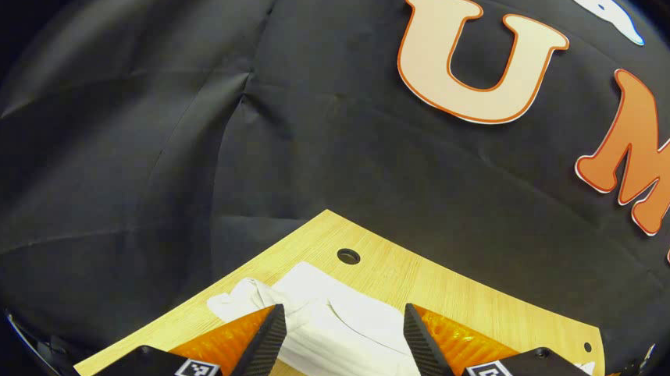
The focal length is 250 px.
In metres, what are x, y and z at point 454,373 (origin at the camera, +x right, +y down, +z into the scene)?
(0.043, 0.076, 0.058)

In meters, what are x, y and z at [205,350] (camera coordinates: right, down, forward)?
(-0.056, 0.076, 0.073)

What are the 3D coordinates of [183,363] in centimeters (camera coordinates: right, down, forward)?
(-5.5, 6.8, 5.4)

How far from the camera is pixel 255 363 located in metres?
0.07

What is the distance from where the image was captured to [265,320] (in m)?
0.11

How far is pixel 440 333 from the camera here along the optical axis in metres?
0.09

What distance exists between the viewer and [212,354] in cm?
7.1

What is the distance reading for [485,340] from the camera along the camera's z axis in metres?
0.08

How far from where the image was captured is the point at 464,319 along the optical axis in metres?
0.35

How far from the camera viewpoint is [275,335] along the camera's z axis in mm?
109

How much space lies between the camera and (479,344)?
7.5cm

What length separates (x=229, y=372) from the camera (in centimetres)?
6.1
